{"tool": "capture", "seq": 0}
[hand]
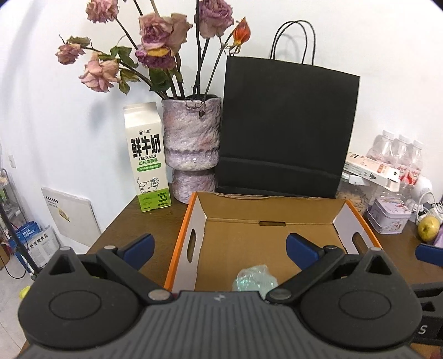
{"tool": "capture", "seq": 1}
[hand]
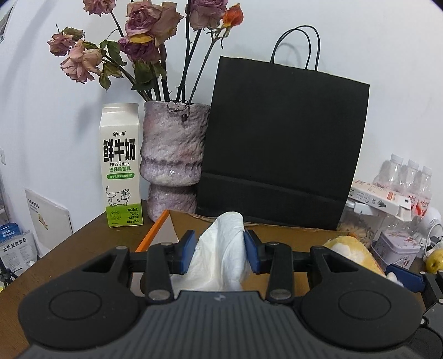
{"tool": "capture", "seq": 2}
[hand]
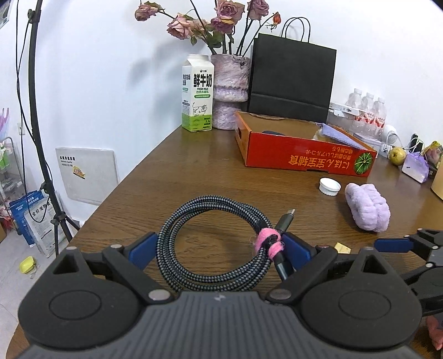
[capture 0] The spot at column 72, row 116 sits 22 inches from the camera.
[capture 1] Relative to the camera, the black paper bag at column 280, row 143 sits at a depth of 12 inches.
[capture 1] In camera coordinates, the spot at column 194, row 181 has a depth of 14 inches.
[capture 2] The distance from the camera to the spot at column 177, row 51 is 24 inches.
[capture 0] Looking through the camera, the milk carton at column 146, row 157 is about 16 inches away.
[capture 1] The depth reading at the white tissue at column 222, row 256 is 5 inches.
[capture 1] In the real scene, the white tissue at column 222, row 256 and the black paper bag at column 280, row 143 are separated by 9 inches, point to point.
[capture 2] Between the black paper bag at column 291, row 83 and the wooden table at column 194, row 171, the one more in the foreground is the wooden table.
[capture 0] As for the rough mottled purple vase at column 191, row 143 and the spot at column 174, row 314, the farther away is the rough mottled purple vase at column 191, row 143.
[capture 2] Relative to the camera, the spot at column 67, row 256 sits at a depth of 3 inches.
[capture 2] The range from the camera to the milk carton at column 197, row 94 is 21 inches.
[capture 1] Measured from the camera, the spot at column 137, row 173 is 14 inches away.
